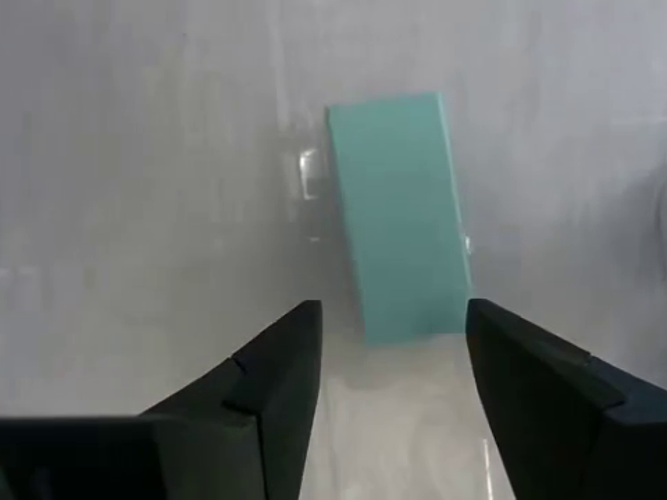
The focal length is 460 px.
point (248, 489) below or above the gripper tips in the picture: below
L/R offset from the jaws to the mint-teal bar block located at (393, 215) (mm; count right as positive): -3
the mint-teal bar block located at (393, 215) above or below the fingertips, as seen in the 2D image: above
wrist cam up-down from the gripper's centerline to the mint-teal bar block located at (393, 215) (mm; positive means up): 24
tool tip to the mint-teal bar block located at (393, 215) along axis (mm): 14
